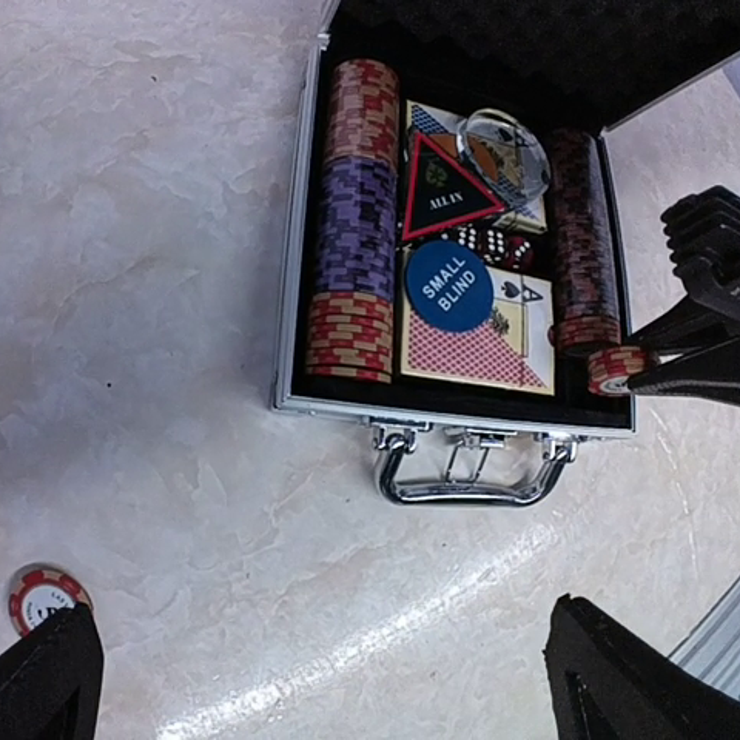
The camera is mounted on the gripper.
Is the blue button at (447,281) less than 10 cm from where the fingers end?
no
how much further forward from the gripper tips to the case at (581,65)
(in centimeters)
That'd be 25.7 cm.
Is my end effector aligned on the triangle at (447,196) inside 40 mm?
no
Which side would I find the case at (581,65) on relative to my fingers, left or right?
Easy: right.
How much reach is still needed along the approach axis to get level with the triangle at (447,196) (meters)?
0.210 m or so.
